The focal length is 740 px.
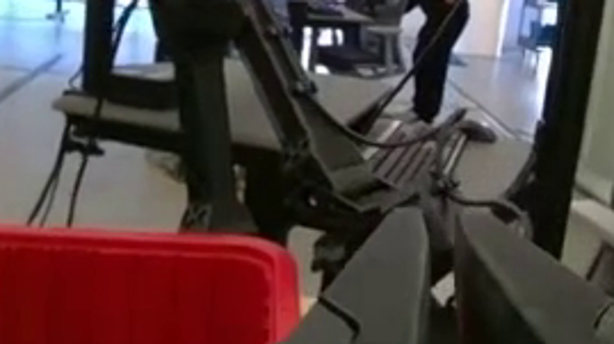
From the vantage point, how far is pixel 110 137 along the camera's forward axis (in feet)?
4.034

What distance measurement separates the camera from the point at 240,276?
0.612m

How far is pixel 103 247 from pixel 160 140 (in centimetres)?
62.1

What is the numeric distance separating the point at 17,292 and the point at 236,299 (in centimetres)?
16.8

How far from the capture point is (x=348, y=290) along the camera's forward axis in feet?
0.255

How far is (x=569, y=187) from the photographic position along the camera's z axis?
2.477 feet

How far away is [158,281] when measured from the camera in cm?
61.1

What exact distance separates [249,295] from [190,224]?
0.175m

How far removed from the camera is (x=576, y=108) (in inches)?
28.80

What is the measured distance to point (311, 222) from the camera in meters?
0.668

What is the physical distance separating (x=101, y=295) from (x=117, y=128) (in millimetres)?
648

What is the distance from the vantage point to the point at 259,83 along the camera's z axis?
2.250 ft

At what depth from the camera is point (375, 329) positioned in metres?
0.070

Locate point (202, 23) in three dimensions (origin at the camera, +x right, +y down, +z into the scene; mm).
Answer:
(-100, -143, 711)

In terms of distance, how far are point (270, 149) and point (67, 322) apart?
1.863ft

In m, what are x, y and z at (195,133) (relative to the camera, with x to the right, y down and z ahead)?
(-0.111, -0.041, 0.758)

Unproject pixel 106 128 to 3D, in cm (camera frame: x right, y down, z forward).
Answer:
(-32.2, -7.3, 122.4)
